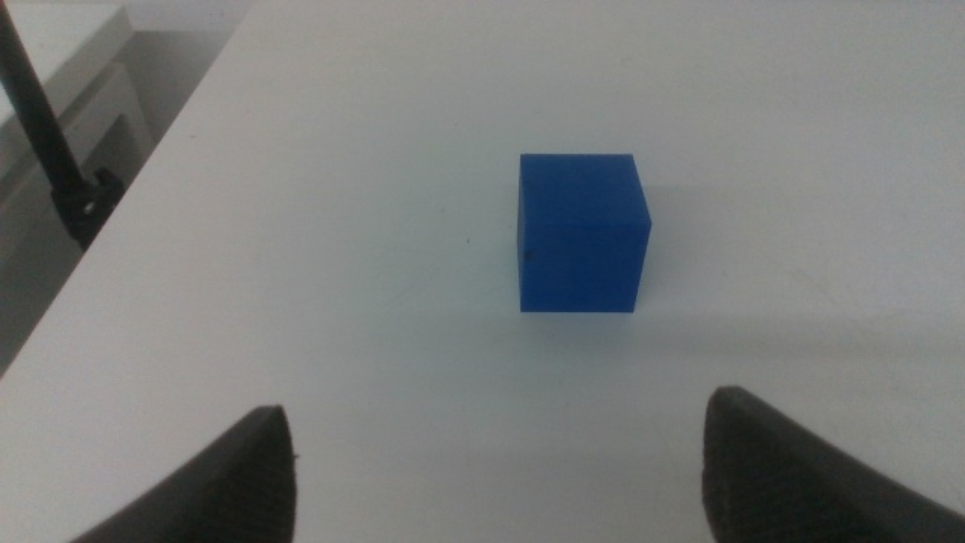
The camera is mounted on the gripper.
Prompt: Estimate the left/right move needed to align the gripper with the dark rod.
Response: Left by 10.9 inches.

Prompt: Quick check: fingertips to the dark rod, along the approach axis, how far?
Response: 12.7 inches.

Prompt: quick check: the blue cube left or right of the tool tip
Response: Right.

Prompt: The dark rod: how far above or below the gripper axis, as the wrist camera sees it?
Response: Up by 1.0 inches.

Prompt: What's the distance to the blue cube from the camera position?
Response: 10.1 inches.

